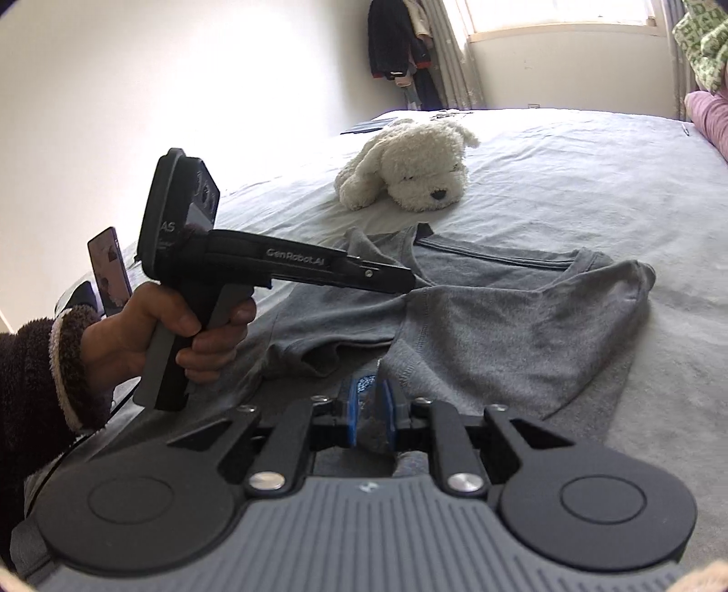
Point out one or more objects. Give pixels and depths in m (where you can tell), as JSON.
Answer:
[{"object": "fuzzy dark sleeve", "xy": [41, 369]}, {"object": "grey T-shirt", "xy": [509, 337], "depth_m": 0.220}]

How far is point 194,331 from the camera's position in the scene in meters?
0.206

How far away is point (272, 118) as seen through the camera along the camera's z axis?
180.3cm

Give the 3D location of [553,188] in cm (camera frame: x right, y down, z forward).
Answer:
(26.7, -16.1, 40.9)

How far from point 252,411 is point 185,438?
0.066 ft

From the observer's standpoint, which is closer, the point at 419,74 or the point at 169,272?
the point at 169,272

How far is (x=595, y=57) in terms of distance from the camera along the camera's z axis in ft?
4.282

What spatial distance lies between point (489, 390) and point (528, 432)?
11.9 centimetres

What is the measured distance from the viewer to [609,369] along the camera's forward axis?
164mm

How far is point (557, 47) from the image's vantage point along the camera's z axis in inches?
57.20

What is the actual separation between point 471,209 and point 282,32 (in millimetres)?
2106

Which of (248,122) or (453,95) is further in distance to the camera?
(453,95)

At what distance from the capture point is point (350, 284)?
0.702ft

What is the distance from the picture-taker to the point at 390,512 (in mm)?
50

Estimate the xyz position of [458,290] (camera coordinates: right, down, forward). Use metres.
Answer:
(0.075, -0.009, 0.268)

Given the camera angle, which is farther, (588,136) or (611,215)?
(588,136)

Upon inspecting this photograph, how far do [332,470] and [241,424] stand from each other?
11.7cm

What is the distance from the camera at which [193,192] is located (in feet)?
0.633
